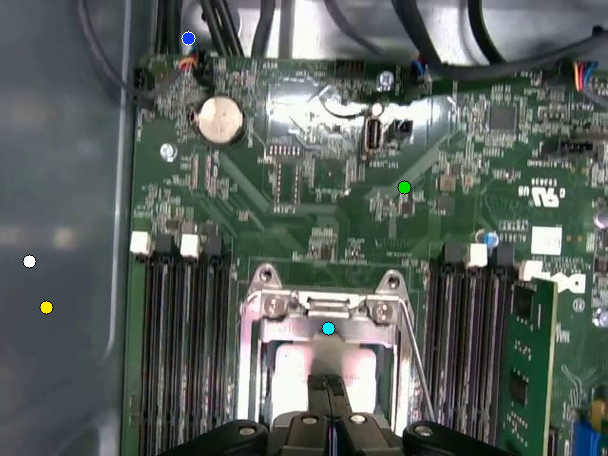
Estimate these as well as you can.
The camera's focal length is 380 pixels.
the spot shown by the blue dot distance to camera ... 18.3 cm.
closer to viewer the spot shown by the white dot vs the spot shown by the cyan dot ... The spot shown by the white dot.
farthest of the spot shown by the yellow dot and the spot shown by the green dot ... The spot shown by the green dot.
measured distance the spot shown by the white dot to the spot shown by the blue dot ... 12.8 cm.
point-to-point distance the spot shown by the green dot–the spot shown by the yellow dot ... 14.3 cm.
